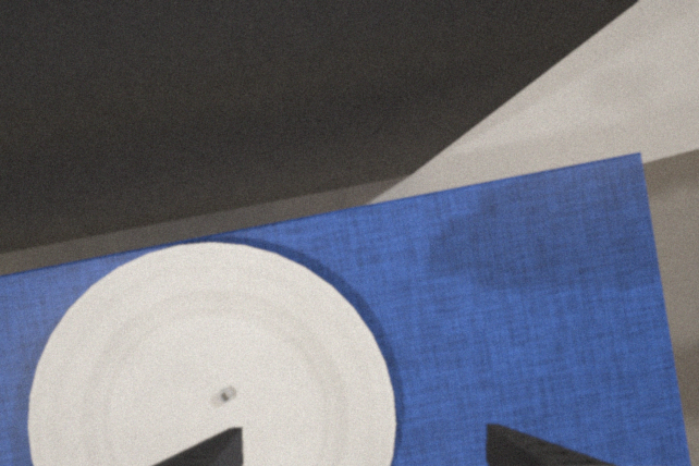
How far are the gripper fingertips from the nut?
192mm

Can you tell me the distance from the gripper's fingers to the point at 399,274?
183mm

Let me know the depth of the plate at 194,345.
290mm

Let me know if the point at 450,74 or the point at 123,78 is nearer to the fingertips.
The point at 123,78

